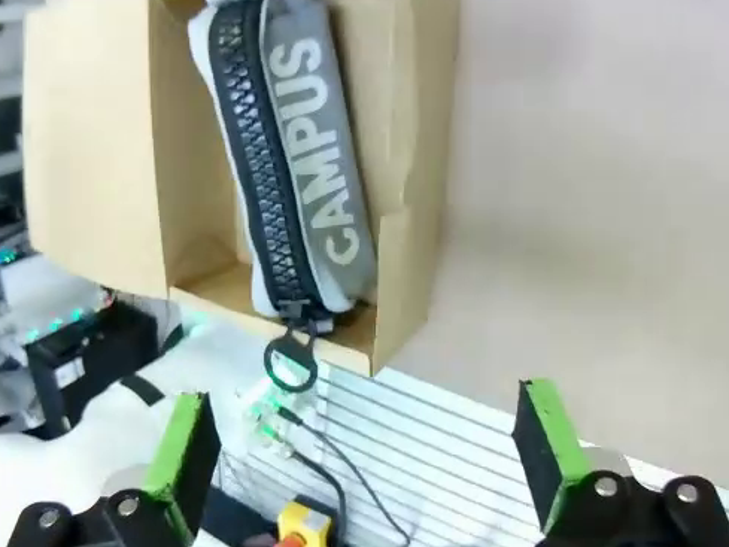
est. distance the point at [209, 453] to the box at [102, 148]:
0.32 meters
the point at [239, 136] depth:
0.28 meters
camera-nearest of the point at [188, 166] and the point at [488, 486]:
the point at [188, 166]
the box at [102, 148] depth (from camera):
0.38 meters
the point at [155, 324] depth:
2.22 meters
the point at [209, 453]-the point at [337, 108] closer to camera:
the point at [209, 453]
